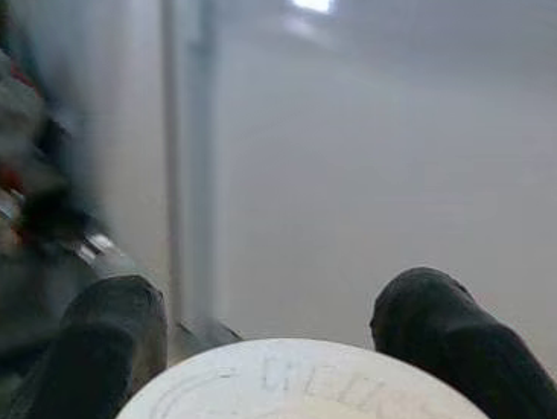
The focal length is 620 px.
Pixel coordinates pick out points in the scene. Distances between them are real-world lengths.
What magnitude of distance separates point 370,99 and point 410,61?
3.0cm

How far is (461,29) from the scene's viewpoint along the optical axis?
0.904 ft

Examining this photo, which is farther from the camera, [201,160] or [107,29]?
[107,29]

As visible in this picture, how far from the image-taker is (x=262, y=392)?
2.44 inches

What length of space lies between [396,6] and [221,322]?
269 mm

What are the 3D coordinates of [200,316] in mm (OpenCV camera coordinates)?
(-62, 84, 473)

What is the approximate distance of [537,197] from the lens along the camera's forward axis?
26.2 centimetres

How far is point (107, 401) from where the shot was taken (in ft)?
0.20

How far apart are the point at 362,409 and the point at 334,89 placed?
289 mm

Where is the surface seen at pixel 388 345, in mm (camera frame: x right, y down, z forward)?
(17, 21, 92)

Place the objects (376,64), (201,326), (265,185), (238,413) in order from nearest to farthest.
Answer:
1. (238,413)
2. (376,64)
3. (265,185)
4. (201,326)

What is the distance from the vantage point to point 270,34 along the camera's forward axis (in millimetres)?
367

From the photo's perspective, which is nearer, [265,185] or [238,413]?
[238,413]

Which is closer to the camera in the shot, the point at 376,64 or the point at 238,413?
the point at 238,413

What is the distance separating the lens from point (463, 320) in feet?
0.26

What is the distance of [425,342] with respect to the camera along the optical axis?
0.263 ft

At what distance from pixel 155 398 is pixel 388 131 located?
0.27 m

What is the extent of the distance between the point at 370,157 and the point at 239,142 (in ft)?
0.37

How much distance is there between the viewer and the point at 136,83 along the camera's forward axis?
1.636ft

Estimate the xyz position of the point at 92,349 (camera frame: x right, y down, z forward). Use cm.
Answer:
(-2.1, 1.6, 6.6)

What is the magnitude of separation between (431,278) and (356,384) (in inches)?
1.27

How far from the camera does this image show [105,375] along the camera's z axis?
0.207 ft

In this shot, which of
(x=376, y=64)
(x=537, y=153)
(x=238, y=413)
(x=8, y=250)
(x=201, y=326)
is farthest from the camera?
(x=8, y=250)
